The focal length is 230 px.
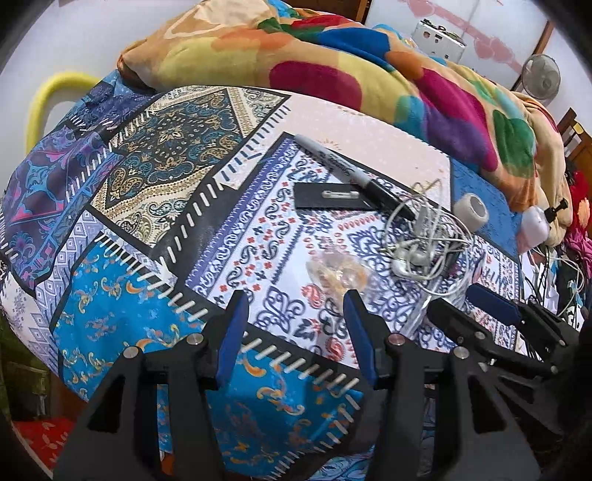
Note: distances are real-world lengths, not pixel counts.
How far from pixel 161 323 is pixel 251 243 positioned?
8.8 cm

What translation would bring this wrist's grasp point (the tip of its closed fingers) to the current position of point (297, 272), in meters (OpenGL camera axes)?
(0.001, 0.012, -0.026)

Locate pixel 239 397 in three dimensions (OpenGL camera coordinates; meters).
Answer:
(-0.036, -0.101, -0.116)

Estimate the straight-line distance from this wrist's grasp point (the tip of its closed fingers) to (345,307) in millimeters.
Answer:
30

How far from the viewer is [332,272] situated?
159 millimetres

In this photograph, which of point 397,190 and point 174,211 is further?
point 397,190

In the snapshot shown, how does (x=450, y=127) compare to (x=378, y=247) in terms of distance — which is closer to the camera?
(x=378, y=247)

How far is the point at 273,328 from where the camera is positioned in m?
0.14

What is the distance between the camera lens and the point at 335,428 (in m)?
0.11

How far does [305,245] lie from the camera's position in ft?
0.54

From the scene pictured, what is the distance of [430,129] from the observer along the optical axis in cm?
27.1

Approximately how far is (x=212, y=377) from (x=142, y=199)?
0.565ft

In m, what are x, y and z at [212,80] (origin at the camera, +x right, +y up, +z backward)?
(-0.135, 0.253, -0.280)

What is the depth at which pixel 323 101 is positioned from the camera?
25.1 centimetres

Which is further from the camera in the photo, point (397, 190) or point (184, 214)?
point (397, 190)

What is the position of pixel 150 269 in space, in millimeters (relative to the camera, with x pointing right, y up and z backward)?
(-109, -22, -143)

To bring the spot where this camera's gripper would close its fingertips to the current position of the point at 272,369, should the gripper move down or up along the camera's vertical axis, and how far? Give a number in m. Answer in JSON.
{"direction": "down", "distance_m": 0.048}

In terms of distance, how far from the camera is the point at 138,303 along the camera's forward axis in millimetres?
130

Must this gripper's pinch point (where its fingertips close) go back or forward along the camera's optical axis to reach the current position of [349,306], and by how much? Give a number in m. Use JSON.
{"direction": "back", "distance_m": 0.022}

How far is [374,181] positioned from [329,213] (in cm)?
4.9

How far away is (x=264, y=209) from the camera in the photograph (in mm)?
175

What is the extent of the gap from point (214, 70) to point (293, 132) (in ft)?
0.69

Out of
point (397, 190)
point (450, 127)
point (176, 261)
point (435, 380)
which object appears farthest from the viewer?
point (450, 127)

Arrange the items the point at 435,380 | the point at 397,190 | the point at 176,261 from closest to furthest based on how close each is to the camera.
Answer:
1. the point at 435,380
2. the point at 176,261
3. the point at 397,190

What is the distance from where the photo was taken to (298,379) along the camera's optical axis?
12.6 cm

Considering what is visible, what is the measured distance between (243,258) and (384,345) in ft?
0.37
